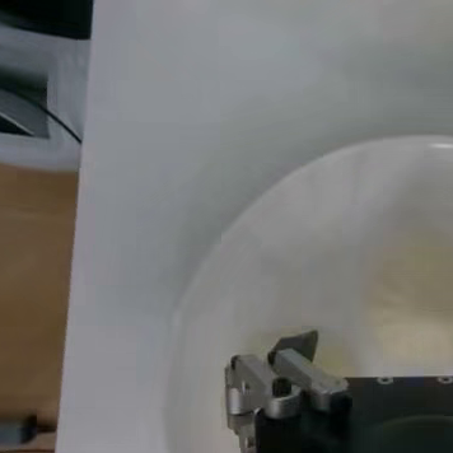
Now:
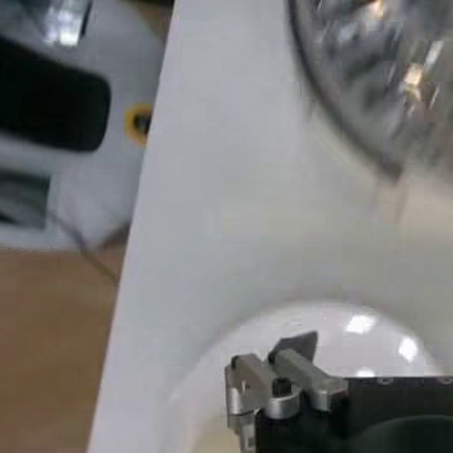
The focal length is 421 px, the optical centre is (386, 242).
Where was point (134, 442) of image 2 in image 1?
[131, 381]
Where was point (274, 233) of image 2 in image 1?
[343, 32]
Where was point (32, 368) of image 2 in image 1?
[64, 310]
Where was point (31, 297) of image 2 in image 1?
[55, 231]
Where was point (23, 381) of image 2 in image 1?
[56, 323]
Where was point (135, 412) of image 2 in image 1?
[129, 335]
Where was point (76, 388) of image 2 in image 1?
hidden
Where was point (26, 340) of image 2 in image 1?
[54, 279]
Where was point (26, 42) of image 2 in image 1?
out of view
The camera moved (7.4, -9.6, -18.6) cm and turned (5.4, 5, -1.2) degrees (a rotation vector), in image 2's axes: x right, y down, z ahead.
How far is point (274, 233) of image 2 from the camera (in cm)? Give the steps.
Match in image 1: (343, 32)
Lens distortion: small
Corrected for the turn = (343, 32) rotated by (-5.4, -5, 1.2) degrees = (312, 76)
Disparity in y = 76 - 233 = -157 px
Pixels from centre = 76 - 242 = -166 px
Depth = (focal length × move down - pixels from centre × move ahead) / disparity = (421 × (-9.6) - (-166) × (-18.6)) / (-157) = (-4041.6 - 3087.6) / (-157) = -7129.2 / (-157) = 45.4 cm
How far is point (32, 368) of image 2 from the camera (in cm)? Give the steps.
Match in image 1: (64, 310)
Lens distortion: too large to triangulate
Depth ≈ 106.3 cm
